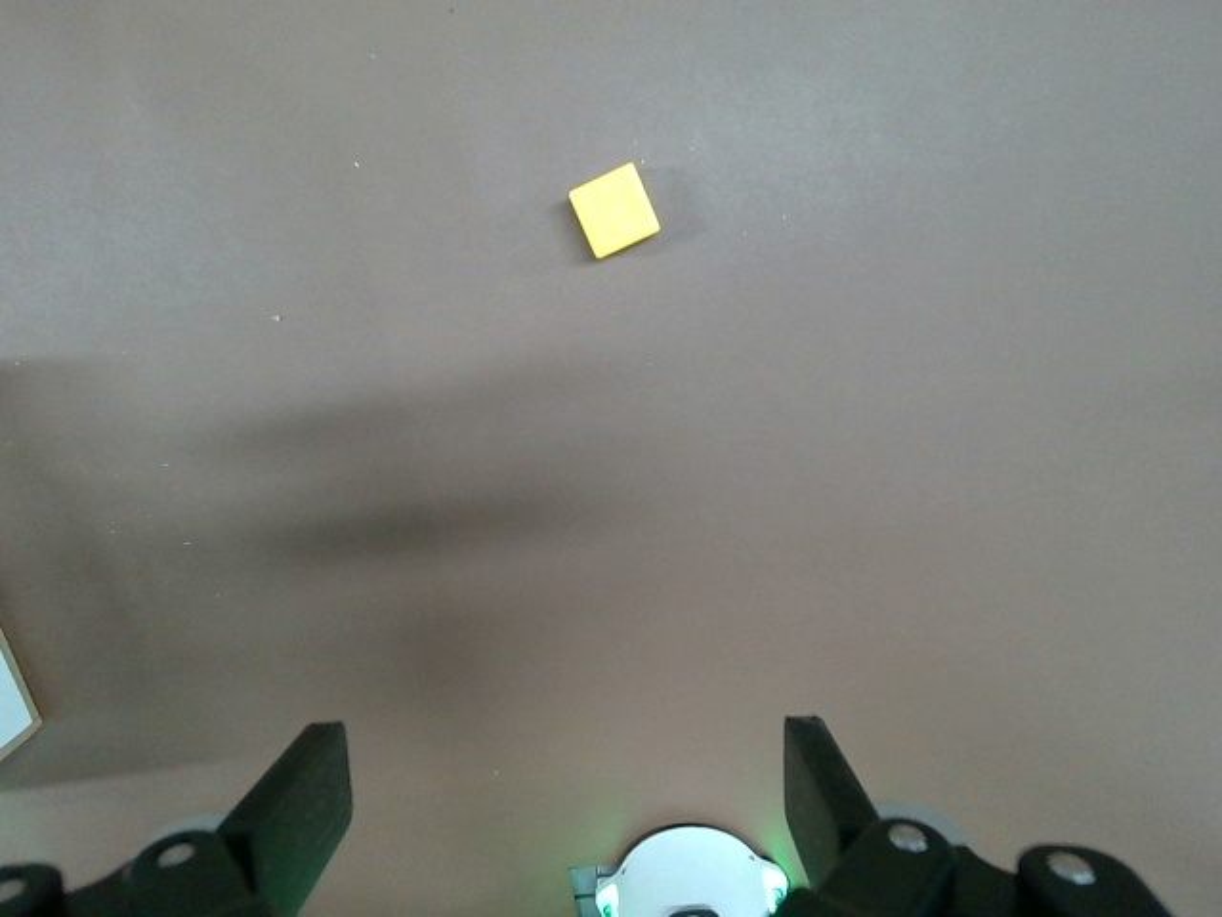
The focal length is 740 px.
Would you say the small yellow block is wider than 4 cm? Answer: yes
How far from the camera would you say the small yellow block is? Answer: around 51.4 cm
